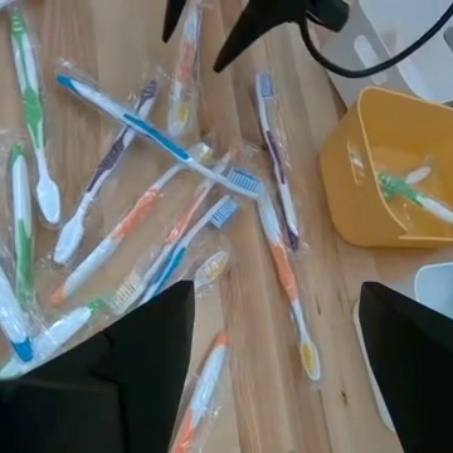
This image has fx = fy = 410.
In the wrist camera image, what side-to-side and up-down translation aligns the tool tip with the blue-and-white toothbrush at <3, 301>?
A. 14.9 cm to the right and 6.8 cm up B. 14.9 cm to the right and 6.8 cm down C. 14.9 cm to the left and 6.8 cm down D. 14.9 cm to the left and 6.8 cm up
C. 14.9 cm to the left and 6.8 cm down
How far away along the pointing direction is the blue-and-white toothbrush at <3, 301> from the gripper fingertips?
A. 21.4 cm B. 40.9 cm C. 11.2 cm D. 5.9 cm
C. 11.2 cm
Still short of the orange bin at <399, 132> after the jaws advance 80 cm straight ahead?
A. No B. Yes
A. No
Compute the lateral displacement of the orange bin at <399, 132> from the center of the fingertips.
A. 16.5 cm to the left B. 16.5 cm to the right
B. 16.5 cm to the right
